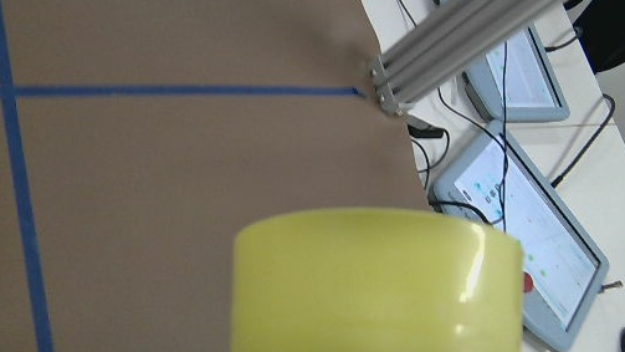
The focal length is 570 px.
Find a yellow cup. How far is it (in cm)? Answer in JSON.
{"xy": [377, 319], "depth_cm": 10.9}
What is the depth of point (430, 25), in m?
0.577
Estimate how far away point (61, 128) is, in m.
0.449
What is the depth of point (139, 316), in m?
0.429
